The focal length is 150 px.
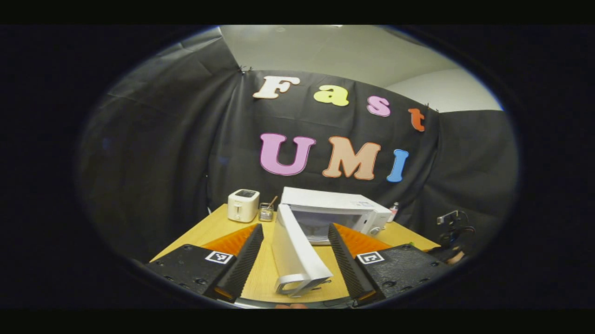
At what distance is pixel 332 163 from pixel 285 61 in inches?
40.52

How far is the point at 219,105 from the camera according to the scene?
0.731 metres

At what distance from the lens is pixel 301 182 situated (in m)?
0.863

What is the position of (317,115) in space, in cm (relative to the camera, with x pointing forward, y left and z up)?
(79.7, -11.5, 36.7)

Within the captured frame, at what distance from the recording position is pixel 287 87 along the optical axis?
0.758 metres

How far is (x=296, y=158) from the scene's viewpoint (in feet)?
2.748

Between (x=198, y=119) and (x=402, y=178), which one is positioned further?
(x=402, y=178)

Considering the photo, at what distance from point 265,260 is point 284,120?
78.1cm

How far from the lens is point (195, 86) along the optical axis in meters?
0.509

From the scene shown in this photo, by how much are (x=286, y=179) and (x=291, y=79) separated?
708 mm

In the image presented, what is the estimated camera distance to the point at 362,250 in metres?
0.083

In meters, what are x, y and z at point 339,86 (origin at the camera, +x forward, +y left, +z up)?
(0.765, -0.262, 0.609)

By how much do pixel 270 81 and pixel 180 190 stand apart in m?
0.894

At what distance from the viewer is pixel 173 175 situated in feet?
1.818

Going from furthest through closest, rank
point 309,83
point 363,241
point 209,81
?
point 309,83
point 209,81
point 363,241

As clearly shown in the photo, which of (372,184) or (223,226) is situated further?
(372,184)

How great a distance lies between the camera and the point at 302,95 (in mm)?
771

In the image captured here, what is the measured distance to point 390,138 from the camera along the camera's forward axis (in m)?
0.830

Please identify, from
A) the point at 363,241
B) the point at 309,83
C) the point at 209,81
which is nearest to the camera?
the point at 363,241

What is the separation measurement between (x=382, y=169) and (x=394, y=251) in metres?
0.940

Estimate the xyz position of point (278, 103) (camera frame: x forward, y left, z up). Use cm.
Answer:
(77.6, 11.5, 45.0)

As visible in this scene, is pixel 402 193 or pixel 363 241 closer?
pixel 363 241

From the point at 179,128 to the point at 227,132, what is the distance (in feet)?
1.035
